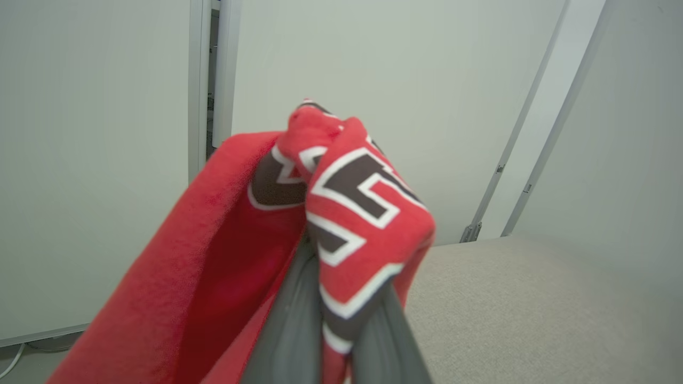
The spot at (530, 341) nearer to the lens than the spot at (222, 45)? (yes/no)
yes

is the spot at (617, 21) more distant from the lens than the spot at (299, 24)
(yes/no)
yes

Estimate the camera's range to the spot at (95, 87).
roughly 15.1 inches

Depth to the spot at (84, 214), please.
roughly 17.6 inches

